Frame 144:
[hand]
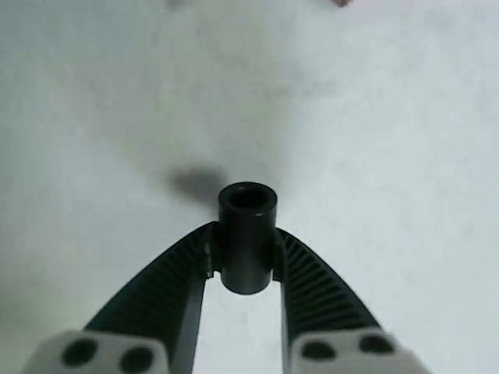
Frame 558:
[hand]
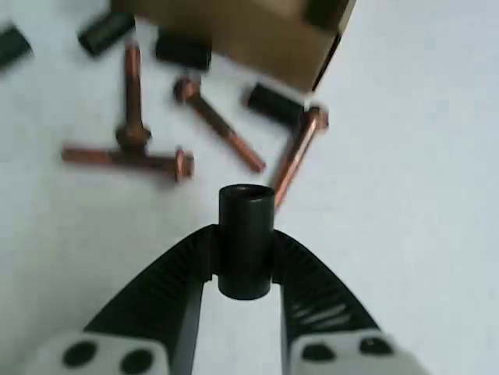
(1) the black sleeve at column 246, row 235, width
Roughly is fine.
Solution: 18 millimeters
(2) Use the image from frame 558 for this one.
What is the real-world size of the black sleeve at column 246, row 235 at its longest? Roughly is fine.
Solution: 43 millimeters
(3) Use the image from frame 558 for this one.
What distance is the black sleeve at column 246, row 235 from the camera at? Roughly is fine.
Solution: 124 millimeters
